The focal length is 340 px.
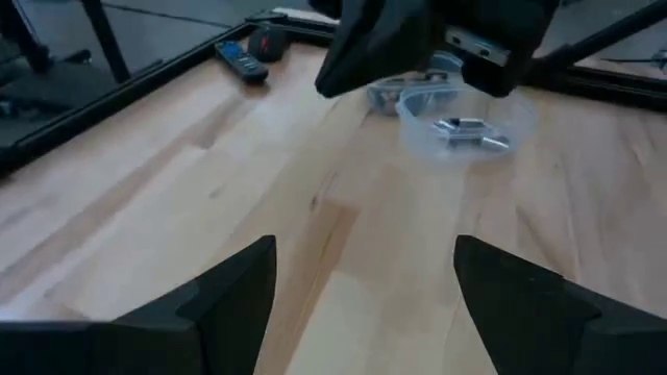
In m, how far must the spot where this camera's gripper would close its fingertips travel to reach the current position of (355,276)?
0.16

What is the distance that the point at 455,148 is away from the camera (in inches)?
15.21

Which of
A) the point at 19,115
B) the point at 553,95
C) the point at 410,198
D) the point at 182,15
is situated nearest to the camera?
the point at 410,198

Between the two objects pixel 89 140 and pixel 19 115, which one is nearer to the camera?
pixel 89 140

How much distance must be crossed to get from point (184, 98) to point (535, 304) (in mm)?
477

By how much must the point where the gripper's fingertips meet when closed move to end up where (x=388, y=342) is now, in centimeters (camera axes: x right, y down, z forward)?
(2.4, 8.1, 11.4)

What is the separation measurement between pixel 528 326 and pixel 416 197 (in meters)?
0.26

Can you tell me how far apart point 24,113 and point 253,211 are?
2.44m

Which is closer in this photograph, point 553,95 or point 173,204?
point 173,204

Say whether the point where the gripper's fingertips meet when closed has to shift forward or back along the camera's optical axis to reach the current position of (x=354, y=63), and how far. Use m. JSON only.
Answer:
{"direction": "forward", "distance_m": 0.109}

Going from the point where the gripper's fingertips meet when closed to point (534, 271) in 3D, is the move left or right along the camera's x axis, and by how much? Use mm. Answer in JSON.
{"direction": "right", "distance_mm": 36}

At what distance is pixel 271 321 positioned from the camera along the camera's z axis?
23.1cm

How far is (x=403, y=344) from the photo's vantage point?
223 mm

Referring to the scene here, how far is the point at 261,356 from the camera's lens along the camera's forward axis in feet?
0.70

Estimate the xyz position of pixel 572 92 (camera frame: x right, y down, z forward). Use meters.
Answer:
(0.349, -0.146, 0.493)

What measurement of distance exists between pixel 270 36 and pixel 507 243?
0.46m

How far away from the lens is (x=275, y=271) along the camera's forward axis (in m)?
0.10

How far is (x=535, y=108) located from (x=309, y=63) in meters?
0.34

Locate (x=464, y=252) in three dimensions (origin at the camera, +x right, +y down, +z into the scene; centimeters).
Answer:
(3.8, 1.8, 9.9)

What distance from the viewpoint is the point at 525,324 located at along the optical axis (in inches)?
2.83

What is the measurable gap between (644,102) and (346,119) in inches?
16.67

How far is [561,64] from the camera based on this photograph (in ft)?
1.60

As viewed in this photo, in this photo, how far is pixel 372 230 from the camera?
0.963 feet

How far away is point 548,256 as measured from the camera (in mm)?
279

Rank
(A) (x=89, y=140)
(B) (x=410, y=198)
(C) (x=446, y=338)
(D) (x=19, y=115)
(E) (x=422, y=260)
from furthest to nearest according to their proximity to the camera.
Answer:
1. (D) (x=19, y=115)
2. (A) (x=89, y=140)
3. (B) (x=410, y=198)
4. (E) (x=422, y=260)
5. (C) (x=446, y=338)

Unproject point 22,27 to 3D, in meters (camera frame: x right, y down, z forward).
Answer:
(-1.997, -1.041, 2.134)

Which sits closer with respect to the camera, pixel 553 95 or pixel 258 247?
pixel 258 247
